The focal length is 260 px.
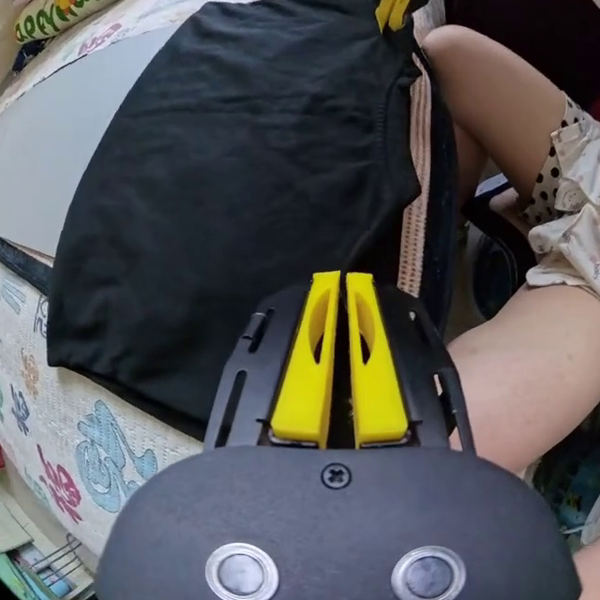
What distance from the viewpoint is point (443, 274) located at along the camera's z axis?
25.0 cm

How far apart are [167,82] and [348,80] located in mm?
271

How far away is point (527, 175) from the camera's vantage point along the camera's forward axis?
1.028 ft

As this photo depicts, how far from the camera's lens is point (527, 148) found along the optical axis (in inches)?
10.93

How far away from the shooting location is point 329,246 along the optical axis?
22.7 centimetres

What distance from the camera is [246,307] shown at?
233 mm

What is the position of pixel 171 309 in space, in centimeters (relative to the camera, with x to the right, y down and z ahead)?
(-12.7, 1.2, 24.6)

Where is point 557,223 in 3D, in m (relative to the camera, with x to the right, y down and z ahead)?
(0.395, -0.109, 0.264)

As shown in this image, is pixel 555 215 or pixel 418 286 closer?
pixel 418 286

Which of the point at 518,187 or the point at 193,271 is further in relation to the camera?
the point at 518,187

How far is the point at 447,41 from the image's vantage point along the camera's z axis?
245 mm

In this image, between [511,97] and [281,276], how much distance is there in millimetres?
453

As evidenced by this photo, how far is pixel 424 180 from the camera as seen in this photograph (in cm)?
24.3

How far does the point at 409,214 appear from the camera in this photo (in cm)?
23.9

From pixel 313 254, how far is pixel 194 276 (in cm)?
11.6

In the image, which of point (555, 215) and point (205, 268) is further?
point (555, 215)

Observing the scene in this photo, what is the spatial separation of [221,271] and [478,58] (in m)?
0.495

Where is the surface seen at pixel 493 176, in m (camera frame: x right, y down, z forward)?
(0.546, -0.347, 0.557)

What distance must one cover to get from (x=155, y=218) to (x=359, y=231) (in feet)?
0.709

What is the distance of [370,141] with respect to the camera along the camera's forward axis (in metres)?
0.229

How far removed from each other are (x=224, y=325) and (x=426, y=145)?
0.296m
